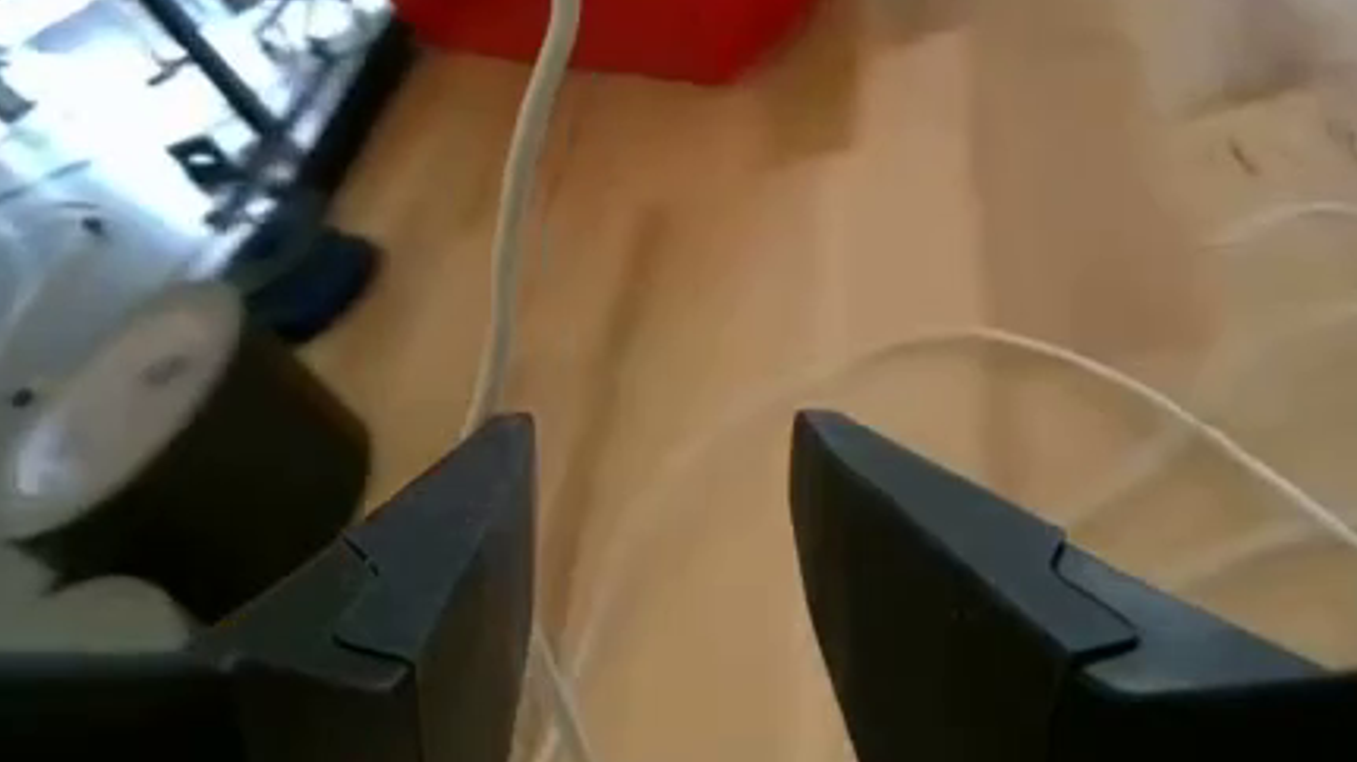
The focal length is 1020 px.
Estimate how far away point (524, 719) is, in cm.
26.0
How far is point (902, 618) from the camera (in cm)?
7.6
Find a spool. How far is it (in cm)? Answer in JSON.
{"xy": [181, 480], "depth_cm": 30.3}
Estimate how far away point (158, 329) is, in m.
0.369
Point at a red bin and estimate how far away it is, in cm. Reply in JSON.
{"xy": [691, 14], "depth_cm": 39.3}
